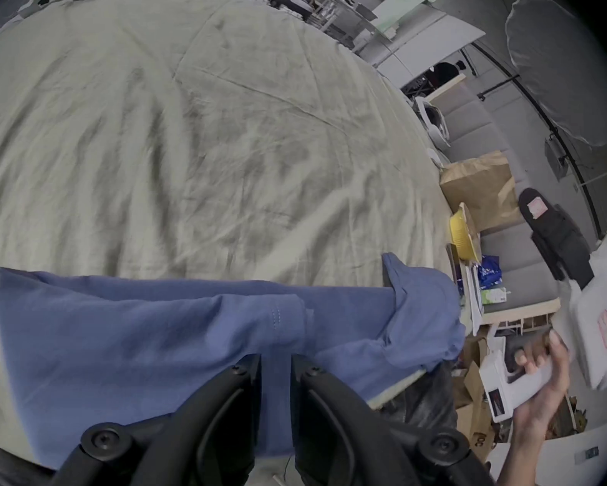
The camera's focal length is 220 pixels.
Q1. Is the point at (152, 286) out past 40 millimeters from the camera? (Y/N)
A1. Y.

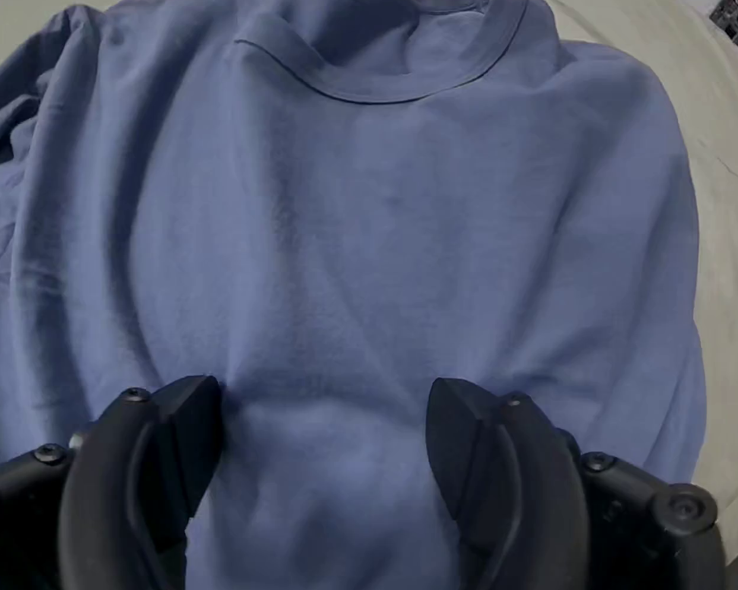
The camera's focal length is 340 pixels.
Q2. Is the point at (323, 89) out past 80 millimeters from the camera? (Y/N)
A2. Y.

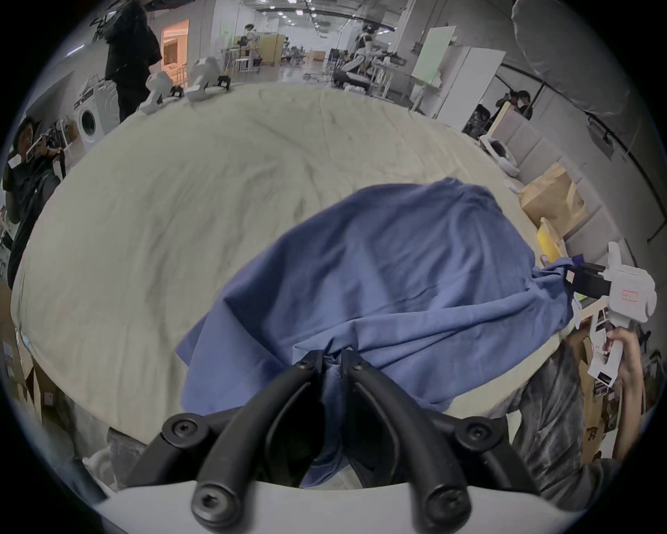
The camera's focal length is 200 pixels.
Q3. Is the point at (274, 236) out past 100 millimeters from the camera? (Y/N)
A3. Y.

